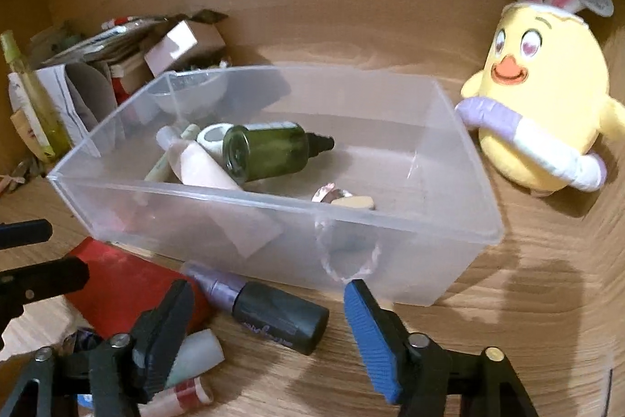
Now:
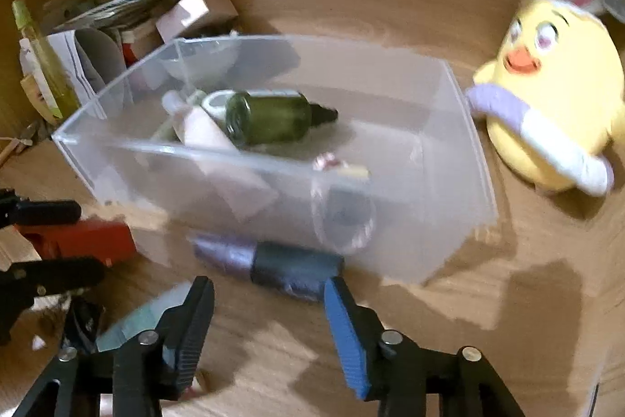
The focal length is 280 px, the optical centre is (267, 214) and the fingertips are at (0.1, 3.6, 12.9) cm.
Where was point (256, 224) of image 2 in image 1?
[260, 260]
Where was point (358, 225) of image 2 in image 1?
[365, 254]
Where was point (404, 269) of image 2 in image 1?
[413, 290]
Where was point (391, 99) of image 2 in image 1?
[385, 122]
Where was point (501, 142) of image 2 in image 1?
[495, 153]
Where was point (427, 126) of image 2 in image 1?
[422, 146]
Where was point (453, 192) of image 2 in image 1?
[456, 212]
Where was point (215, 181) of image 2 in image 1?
[217, 218]
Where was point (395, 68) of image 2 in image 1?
[388, 91]
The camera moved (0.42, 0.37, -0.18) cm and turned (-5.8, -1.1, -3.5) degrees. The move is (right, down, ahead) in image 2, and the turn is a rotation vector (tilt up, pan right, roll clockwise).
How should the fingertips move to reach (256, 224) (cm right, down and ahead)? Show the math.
Same point in image 1: (260, 260)
Lens distortion: small
Corrected for the turn = (260, 260) rotated by (5.8, 1.1, 3.5) degrees = (264, 231)
Parallax in x = 264 - 256 = 8 px, too small to triangulate
Estimated depth ≈ 15.4 cm
Right of the camera = (x - centre x) * depth / focal length = (256 - 267) * 15.4 / 280 = -0.6 cm
Down from the camera = (y - centre y) * depth / focal length = (224 - 214) * 15.4 / 280 = 0.6 cm
Offset = (right, down, depth) - fingertips = (-0.6, 0.6, 15.4) - (0.1, 3.6, 12.9) = (-0.7, -3.0, 2.5) cm
Between the fingers? no
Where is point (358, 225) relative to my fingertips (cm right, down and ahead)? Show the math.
Same point in image 1: (365, 254)
Lens distortion: too large to triangulate
Estimated depth ≈ 11.9 cm
Right of the camera = (x - centre x) * depth / focal length = (358 - 267) * 11.9 / 280 = 3.9 cm
Down from the camera = (y - centre y) * depth / focal length = (225 - 214) * 11.9 / 280 = 0.5 cm
Offset = (right, down, depth) - fingertips = (3.9, 0.5, 11.9) - (0.1, 3.6, 12.9) = (3.8, -3.1, -1.0) cm
Between the fingers? no
